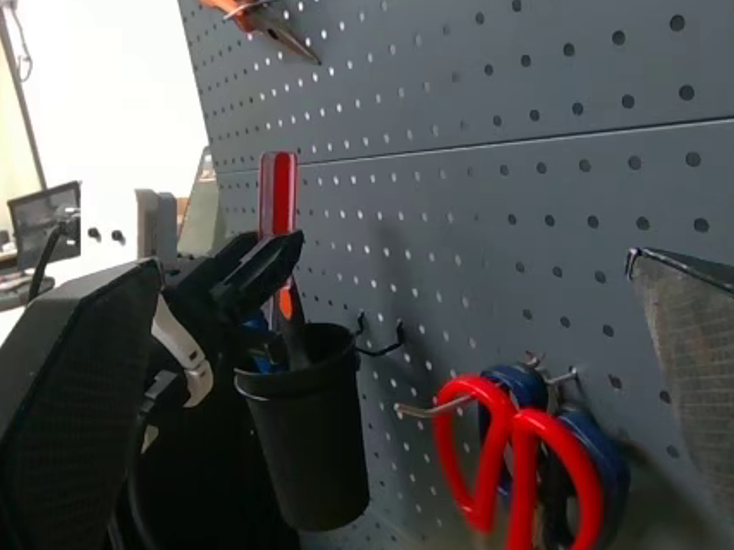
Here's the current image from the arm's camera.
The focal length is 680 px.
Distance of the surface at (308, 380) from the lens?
40.3cm
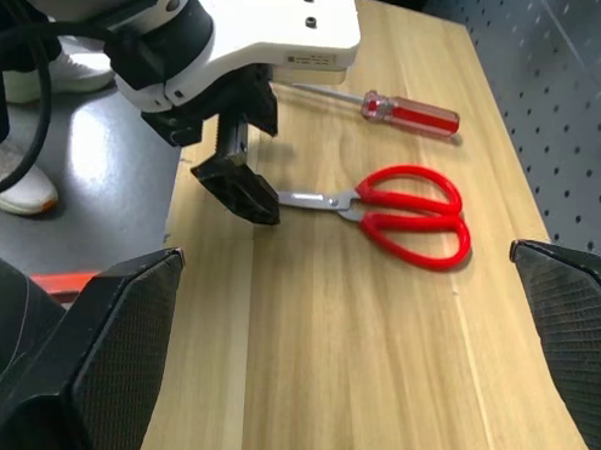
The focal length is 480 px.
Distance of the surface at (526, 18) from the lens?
43.2cm
